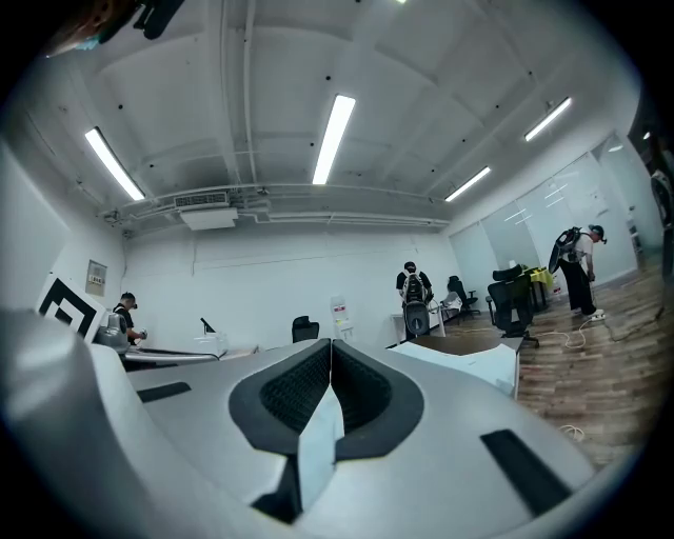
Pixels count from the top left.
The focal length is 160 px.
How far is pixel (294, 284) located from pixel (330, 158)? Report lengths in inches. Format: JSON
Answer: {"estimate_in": 80.8}
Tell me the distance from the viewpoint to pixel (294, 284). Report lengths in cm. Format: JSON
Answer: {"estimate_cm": 276.0}
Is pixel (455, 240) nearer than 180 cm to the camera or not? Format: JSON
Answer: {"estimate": false}
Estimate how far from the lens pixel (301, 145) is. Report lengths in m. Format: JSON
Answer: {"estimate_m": 2.185}
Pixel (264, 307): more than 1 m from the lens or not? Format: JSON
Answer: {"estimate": true}
